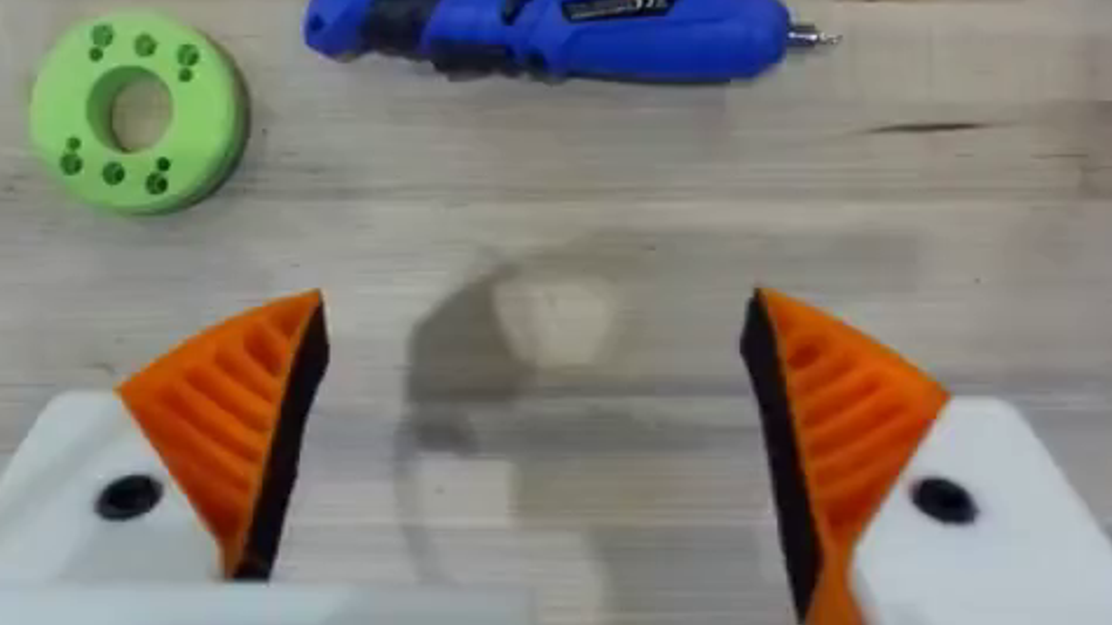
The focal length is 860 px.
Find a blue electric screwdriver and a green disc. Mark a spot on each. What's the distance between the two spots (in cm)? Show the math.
Blue electric screwdriver: at (483, 10), depth ≈ 35.4 cm
Green disc: at (122, 47), depth ≈ 37.3 cm
Offset in the image plane ≈ 15.8 cm
Depth offset = 37.3 - 35.4 = 1.9 cm
Total distance = √(offset in the image plane² + depth offset²) = √(15.8² + 1.9²) = 15.9 cm
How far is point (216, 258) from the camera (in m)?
0.390
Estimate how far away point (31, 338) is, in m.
0.390
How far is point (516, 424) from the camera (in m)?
0.387
